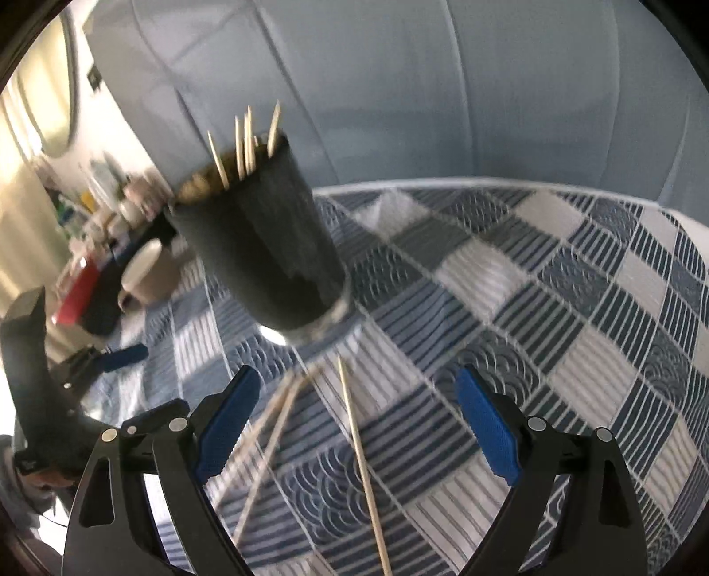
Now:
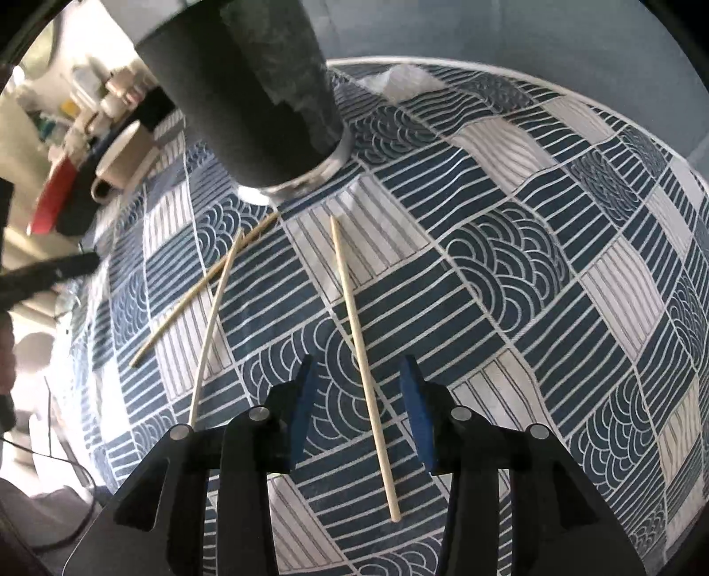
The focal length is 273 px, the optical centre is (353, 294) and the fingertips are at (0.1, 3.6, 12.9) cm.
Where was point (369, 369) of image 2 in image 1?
[371, 479]
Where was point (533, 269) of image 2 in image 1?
[504, 385]
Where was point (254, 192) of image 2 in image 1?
[274, 333]
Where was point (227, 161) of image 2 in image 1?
[250, 311]
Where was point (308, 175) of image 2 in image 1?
[318, 320]
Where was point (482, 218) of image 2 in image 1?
[462, 351]
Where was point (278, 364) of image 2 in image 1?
[309, 476]
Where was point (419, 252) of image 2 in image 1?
[411, 385]
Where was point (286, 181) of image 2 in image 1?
[301, 326]
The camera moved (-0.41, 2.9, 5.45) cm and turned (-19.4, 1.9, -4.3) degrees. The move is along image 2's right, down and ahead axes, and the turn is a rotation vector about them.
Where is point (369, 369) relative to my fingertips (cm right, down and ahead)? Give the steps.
Same point in image 1: (371, 479)
Lens distortion: too large to triangulate
Depth by eye: about 14.5 cm
Right of the camera = (x - centre x) * depth / focal length = (369 - 353) * 14.5 / 273 = 0.8 cm
Down from the camera = (y - centre y) * depth / focal length = (369 - 294) * 14.5 / 273 = 4.0 cm
From the fingertips = (right, down, depth) - fingertips = (0.8, 4.0, 14.5) - (0.1, 3.6, 12.9) = (0.7, 0.4, 1.6) cm
Between the fingers? maybe
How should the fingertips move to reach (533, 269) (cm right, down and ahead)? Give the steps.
Same point in image 1: (504, 385)
Lens distortion: too large to triangulate
Depth by eye: about 14.2 cm
Right of the camera: about 11.1 cm
Down from the camera: about -1.5 cm
From the fingertips = (right, down, depth) - fingertips = (11.1, -1.5, 14.2) - (0.1, 3.6, 12.9) = (11.0, -5.1, 1.3) cm
Between the fingers? no
